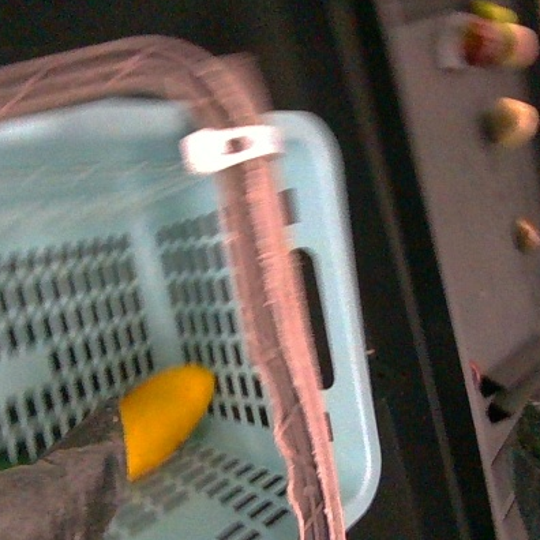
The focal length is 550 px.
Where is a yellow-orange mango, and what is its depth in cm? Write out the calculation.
Pixel: (164, 413)
Edges: (133, 388), (185, 440)
Apparent size = sqrt((185 - 133)^2 + (440 - 388)^2) = 74 px
Actual size: about 5.8 cm
Distance = focal length * actual size / apparent size = 550 * 5.8 / 74 = 43.1 cm
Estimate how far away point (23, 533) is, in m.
0.068
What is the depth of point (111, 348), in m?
0.437
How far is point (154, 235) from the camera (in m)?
0.441
